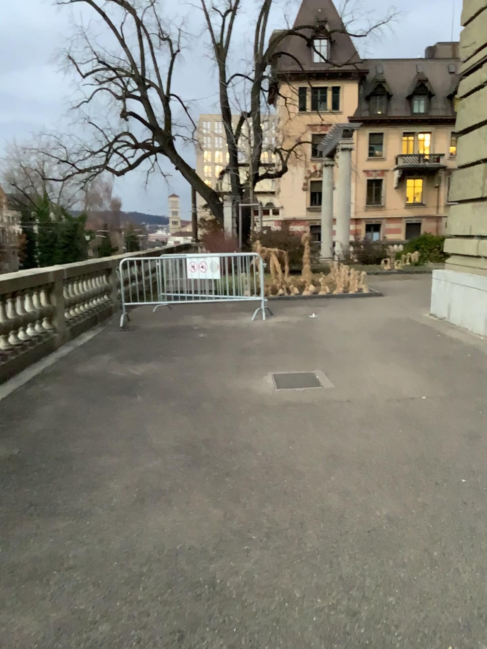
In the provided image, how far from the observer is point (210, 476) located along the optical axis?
3.33 meters

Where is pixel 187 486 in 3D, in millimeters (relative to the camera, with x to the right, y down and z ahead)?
(-325, 1007, 3201)

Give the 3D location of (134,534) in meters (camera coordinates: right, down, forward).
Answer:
(-0.54, 1.09, 2.70)

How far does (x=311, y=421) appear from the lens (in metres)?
4.24

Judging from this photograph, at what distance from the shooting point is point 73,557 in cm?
253

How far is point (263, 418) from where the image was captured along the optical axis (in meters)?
4.37

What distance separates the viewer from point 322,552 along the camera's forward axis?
8.11 ft

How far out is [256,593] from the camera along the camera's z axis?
7.29 ft

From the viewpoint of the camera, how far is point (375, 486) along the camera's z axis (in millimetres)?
3082

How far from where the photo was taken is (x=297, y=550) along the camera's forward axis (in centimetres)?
250

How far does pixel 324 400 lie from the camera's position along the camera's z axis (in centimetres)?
472

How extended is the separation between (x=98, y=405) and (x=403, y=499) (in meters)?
2.90

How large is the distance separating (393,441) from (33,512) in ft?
7.68

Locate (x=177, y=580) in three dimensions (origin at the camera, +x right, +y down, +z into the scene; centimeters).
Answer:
(-28, 114, 233)

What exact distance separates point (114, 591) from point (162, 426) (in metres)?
2.02

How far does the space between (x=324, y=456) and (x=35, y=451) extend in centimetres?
204
